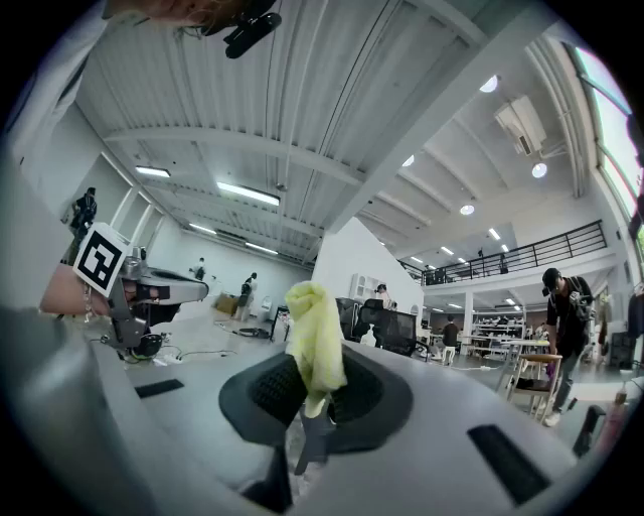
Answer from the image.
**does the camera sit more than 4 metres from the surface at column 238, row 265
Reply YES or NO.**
YES

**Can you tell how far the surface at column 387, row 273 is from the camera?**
~4.40 metres

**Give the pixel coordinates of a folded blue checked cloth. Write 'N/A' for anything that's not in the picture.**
N/A

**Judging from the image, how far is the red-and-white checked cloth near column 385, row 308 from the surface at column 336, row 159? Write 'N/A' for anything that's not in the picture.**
N/A

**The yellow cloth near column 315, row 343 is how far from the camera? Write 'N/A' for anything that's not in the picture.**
~0.08 metres

